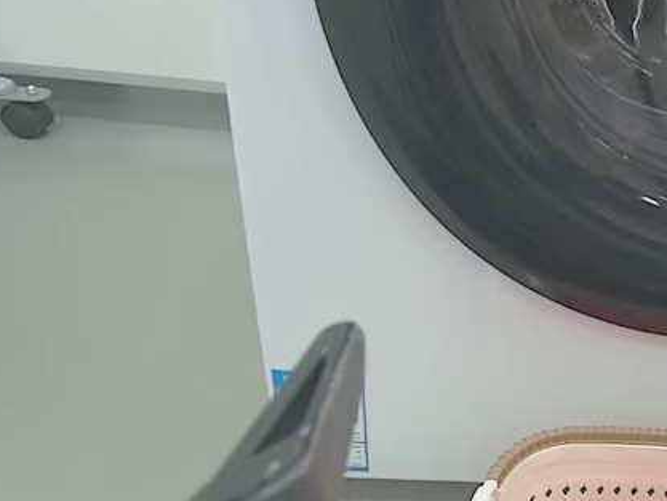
estimated 3D distance, the spot at (173,480) to the spot at (98,184) (cm): 57.1
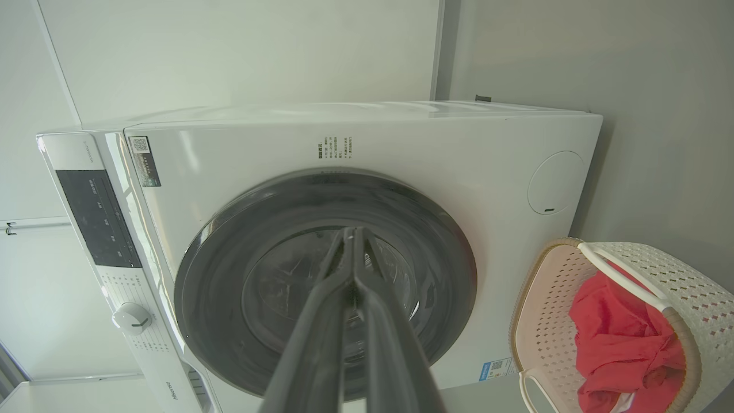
estimated 3D distance, the spot at (94,69) to the spot at (615,293) (cm): 140.6
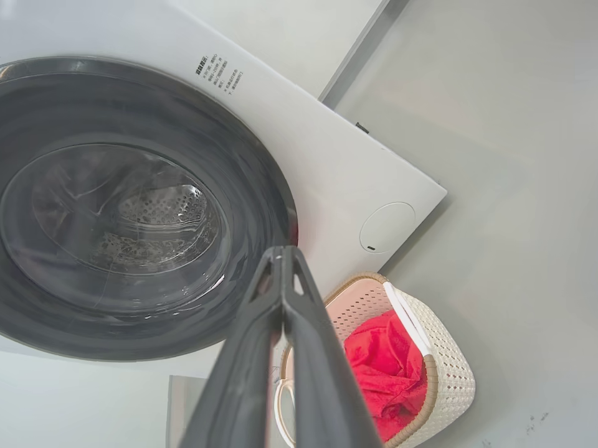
estimated 3D distance, the spot at (267,83) to the spot at (496,412) (cm): 52.8
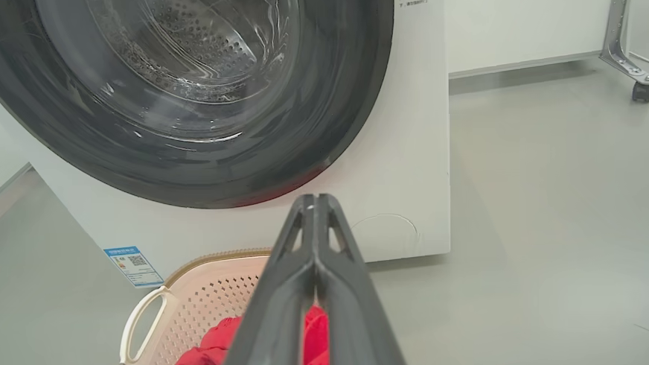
estimated 3D distance, the spot at (106,176) to the spot at (413,42) (cm): 44.4
